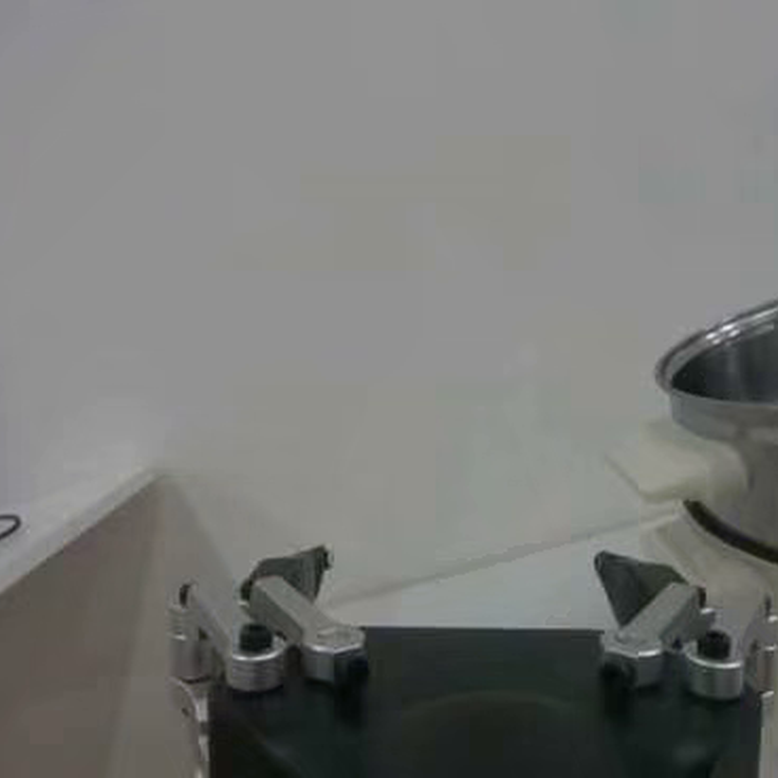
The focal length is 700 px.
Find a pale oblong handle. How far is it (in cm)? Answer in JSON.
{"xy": [677, 466], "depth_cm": 32.4}
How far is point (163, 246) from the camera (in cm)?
70.2
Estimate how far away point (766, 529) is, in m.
0.310
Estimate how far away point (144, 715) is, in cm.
80.1
